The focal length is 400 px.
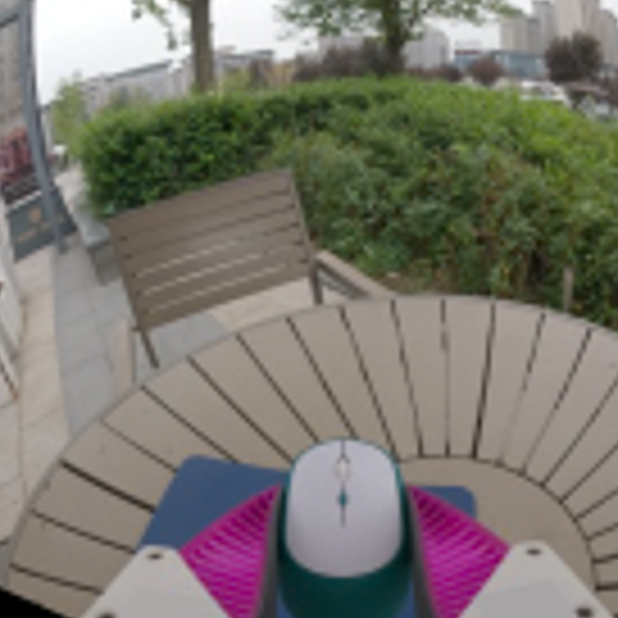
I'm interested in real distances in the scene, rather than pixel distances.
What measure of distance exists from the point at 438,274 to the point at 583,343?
1.590 meters

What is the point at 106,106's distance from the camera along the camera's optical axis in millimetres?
3918

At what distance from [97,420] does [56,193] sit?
4.361m

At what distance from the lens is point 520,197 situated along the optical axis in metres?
1.540

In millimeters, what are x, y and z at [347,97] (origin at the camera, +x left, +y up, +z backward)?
(-311, 1954, -3283)

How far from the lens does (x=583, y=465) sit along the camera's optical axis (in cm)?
26.8

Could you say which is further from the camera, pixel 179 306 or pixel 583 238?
pixel 583 238

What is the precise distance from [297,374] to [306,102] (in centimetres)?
349.5

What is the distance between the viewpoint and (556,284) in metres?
1.458

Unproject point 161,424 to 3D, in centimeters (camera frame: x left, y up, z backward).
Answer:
(15.9, -11.9, -38.9)

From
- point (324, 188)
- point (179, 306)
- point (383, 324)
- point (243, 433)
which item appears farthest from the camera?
point (324, 188)

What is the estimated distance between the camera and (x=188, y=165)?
2.991 meters

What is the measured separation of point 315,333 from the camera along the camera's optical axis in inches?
19.65

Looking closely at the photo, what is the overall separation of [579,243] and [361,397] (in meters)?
1.432

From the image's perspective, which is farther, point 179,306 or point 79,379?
point 79,379

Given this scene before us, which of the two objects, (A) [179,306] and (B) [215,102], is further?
(B) [215,102]

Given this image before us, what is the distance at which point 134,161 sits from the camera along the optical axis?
2750 millimetres

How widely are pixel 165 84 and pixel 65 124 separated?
1.357m

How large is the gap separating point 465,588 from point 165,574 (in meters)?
0.078

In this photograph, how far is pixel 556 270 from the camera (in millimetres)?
1451

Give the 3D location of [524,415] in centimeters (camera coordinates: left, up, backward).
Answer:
(-20.6, -10.1, -33.2)

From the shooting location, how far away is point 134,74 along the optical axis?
3.939 metres

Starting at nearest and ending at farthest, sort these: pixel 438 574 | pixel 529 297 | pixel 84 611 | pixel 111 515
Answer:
1. pixel 438 574
2. pixel 84 611
3. pixel 111 515
4. pixel 529 297
